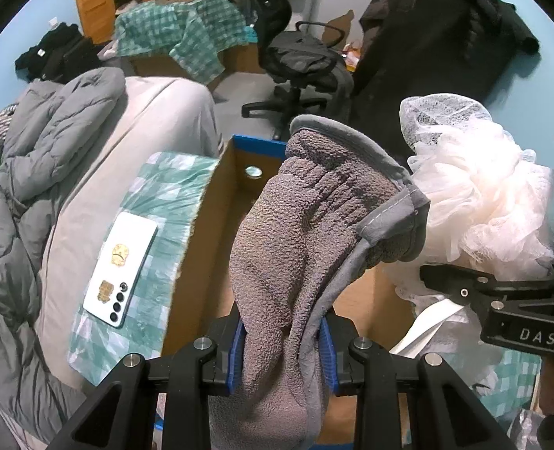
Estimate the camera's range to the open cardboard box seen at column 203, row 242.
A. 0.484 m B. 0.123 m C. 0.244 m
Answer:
C
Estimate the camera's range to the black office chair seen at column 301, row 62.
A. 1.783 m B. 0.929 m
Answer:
B
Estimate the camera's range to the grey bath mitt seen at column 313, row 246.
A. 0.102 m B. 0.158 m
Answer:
A
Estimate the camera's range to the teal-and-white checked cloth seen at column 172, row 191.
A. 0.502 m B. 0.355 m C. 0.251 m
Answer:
B
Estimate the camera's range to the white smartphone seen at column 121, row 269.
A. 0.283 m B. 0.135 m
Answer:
A
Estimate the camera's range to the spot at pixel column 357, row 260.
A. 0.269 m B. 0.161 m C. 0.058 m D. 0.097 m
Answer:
D
